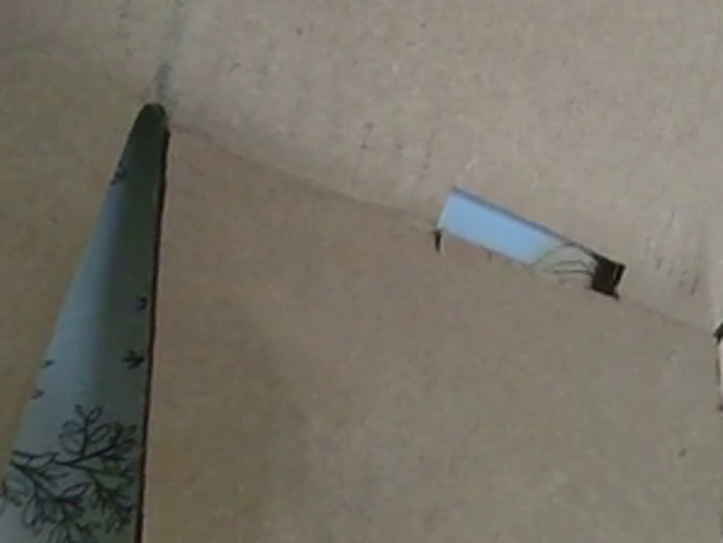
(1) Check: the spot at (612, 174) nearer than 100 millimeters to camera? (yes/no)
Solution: No
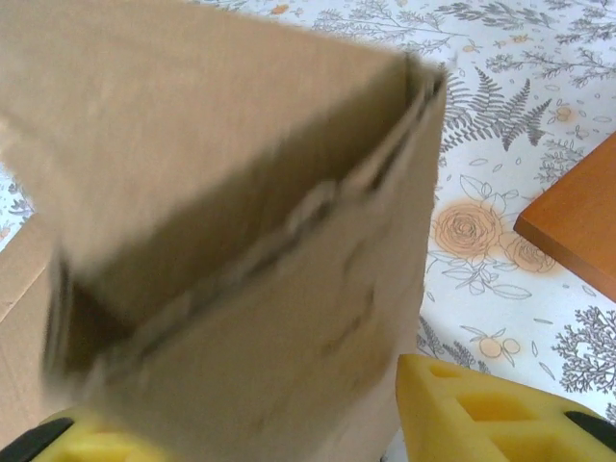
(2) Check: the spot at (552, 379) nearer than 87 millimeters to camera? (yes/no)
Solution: No
